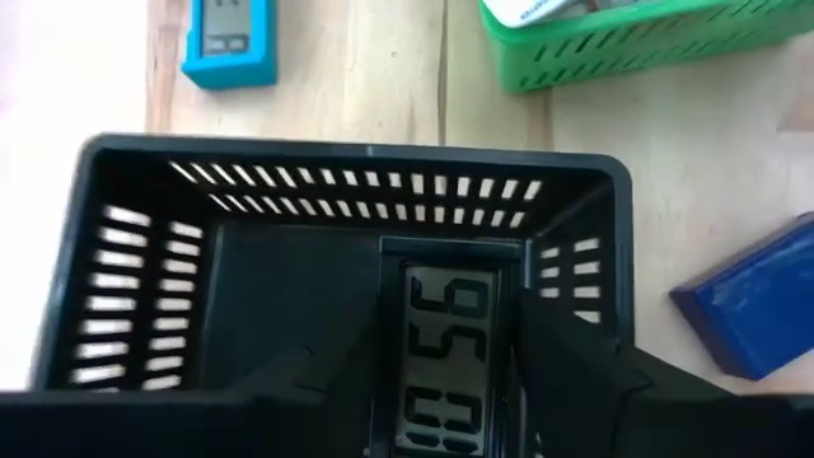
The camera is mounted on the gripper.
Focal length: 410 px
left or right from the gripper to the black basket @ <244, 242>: left
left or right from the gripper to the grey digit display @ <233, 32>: left
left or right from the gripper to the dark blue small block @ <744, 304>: right
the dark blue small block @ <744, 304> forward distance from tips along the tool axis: 22 millimeters
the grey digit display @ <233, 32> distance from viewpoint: 167 millimeters
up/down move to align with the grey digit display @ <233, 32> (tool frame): up 75 millimeters
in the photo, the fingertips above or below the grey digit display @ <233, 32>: below
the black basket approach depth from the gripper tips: 54 millimeters
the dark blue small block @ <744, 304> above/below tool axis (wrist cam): down 13 millimeters
